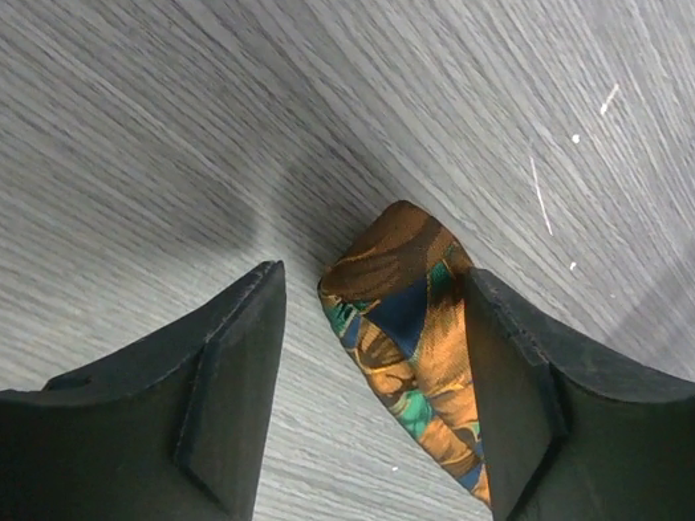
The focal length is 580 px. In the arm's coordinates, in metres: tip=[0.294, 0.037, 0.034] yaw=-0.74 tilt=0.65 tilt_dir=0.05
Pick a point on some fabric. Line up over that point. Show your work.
Fabric: at (391, 288)
Going straight down, the gripper lands at: (372, 275)
Gap right in the image ≈ 0.003 m
Gap up in the image ≈ -0.002 m
Image right, in the arm's axes = (cos(yaw), sin(yaw)) = (cos(-0.74), sin(-0.74)) = (0.738, -0.674)
Image up, in the arm's axes = (-sin(yaw), cos(yaw)) = (0.674, 0.738)
Move = gap right × image right + gap up × image up = 0.003 × (0.738, -0.674) + (-0.002) × (0.674, 0.738) = (0.001, -0.003) m
Goal = tip + move = (0.294, 0.037) + (0.001, -0.003) = (0.295, 0.034) m
Length of the move = √(0.001² + (-0.003)²) = 0.003 m
Lined up before the move (within 0.02 m)? 0.003 < 0.02, so yes
